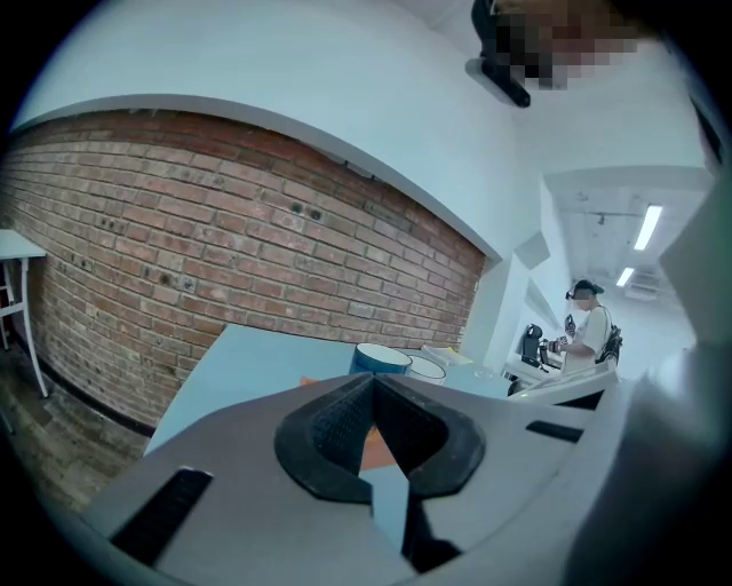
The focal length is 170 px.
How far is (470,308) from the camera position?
1.014m

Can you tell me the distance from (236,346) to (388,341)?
1.944 feet

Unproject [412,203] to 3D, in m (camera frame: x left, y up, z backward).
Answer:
(-0.197, 0.392, -0.709)

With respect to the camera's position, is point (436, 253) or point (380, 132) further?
point (436, 253)

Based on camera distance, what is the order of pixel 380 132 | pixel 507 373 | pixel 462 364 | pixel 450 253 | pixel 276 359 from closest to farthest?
1. pixel 276 359
2. pixel 380 132
3. pixel 462 364
4. pixel 450 253
5. pixel 507 373

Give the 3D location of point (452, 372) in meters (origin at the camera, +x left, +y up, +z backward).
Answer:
(-0.353, -0.344, -0.644)

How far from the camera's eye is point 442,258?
83.5 cm

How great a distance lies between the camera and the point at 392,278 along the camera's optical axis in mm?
724

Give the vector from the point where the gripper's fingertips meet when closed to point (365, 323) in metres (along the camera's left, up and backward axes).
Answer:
(0.019, -0.081, -0.590)

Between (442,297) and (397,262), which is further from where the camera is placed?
(442,297)

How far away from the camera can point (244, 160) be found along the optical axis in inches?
16.30

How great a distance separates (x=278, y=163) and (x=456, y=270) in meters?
0.963

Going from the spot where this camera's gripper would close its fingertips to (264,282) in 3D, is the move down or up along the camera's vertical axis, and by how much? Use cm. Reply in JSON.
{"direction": "up", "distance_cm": 8.2}

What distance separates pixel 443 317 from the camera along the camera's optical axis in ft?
2.970

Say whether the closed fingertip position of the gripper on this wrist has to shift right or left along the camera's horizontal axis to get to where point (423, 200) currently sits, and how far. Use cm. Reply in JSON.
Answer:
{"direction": "right", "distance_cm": 21.9}

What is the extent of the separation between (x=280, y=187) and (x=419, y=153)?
512 millimetres

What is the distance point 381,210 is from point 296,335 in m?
0.582

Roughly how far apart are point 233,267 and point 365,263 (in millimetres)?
461

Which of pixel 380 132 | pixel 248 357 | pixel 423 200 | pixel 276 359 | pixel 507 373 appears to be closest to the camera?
pixel 248 357

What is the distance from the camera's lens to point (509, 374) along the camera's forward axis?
1.009 metres

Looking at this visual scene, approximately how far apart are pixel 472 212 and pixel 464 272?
36.2 centimetres

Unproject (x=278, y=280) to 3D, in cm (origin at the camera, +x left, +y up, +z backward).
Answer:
(29.8, 3.3, -53.5)

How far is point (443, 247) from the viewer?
0.827 metres

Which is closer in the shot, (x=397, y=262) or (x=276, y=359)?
(x=276, y=359)

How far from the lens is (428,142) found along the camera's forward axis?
0.541m

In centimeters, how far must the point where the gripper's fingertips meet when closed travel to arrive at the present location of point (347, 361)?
46.0

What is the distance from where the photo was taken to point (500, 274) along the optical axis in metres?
0.900
